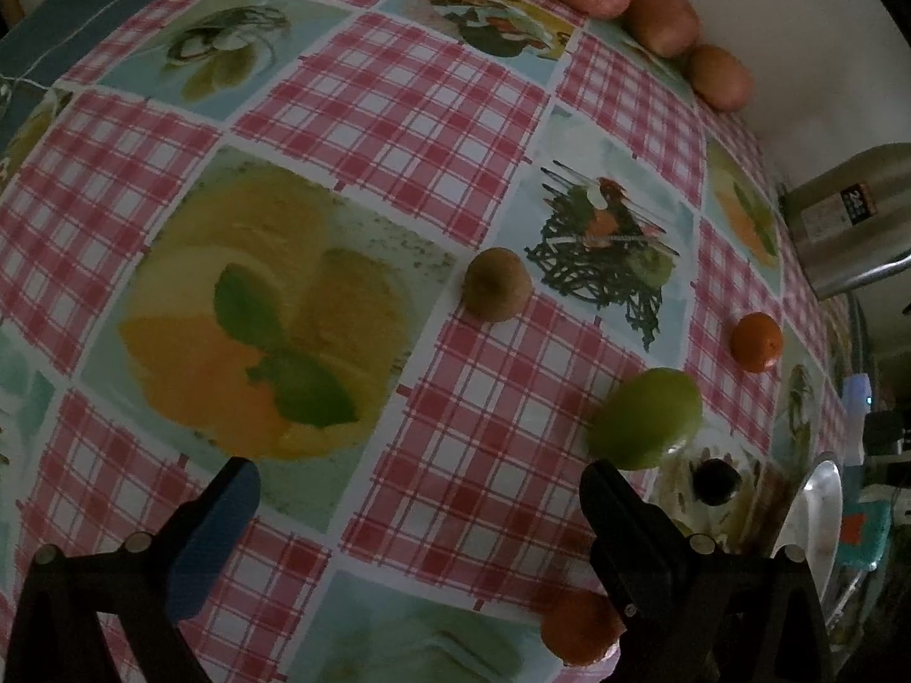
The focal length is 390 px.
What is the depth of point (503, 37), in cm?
18.2
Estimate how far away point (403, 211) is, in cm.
14.7
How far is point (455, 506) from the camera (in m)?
0.131
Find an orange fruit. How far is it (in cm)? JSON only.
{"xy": [582, 629], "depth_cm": 10.4}
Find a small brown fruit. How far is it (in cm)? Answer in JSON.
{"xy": [498, 283], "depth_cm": 12.8}
